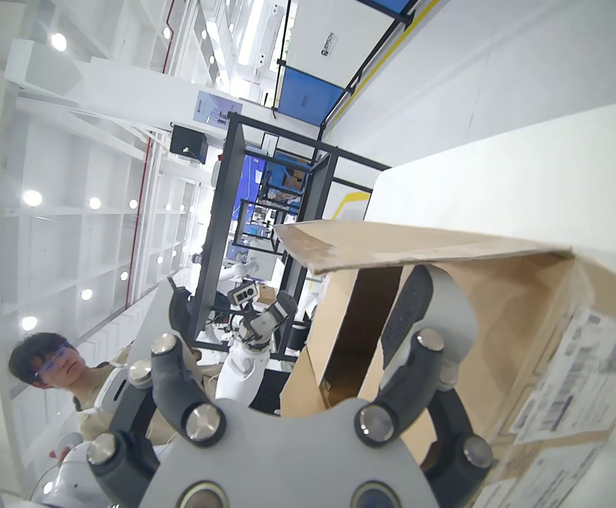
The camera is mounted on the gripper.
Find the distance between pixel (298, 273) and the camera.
It's roughly 33.3 inches from the lens.

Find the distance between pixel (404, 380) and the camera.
It's roughly 2.6 inches from the lens.

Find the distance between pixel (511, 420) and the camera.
It's roughly 4.3 inches from the lens.

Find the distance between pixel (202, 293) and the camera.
It's roughly 29.9 inches from the lens.

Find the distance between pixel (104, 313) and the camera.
It's roughly 172.7 inches from the lens.

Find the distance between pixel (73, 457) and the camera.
It's roughly 15.7 inches from the lens.

